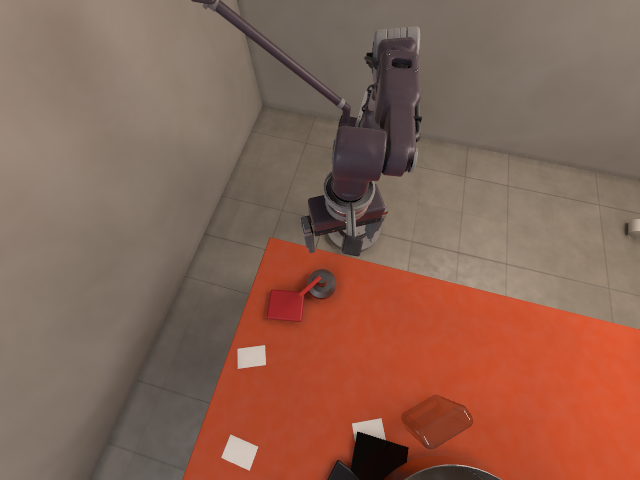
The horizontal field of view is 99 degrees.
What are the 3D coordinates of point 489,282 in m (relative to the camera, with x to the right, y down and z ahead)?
(1.049, 0.263, 1.694)

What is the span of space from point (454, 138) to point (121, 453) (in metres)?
2.800

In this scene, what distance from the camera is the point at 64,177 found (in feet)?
2.928

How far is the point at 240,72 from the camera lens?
178.9 centimetres

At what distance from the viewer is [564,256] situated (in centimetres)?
175.2

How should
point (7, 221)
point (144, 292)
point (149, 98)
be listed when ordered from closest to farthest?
point (7, 221)
point (149, 98)
point (144, 292)

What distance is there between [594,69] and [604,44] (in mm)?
129

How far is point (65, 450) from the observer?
1.156m

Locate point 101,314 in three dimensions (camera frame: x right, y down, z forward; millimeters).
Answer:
(-933, 318, 1169)

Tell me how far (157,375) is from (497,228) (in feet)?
7.426

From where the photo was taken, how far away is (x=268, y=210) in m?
1.887

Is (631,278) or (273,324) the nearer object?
(273,324)

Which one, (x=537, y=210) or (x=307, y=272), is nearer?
(x=307, y=272)

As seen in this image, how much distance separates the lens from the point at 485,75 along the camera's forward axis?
5.187ft

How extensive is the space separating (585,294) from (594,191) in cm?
78.8

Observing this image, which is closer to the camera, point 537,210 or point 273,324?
point 273,324

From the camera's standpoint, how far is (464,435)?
2.633ft

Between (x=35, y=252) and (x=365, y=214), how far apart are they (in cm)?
106.8

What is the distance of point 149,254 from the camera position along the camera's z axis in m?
1.367

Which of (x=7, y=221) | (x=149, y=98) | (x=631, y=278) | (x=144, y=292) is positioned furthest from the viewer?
(x=631, y=278)

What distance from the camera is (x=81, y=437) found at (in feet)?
4.016

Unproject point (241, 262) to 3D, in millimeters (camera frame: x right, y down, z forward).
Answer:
(-502, 144, 1752)

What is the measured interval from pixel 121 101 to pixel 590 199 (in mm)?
2774
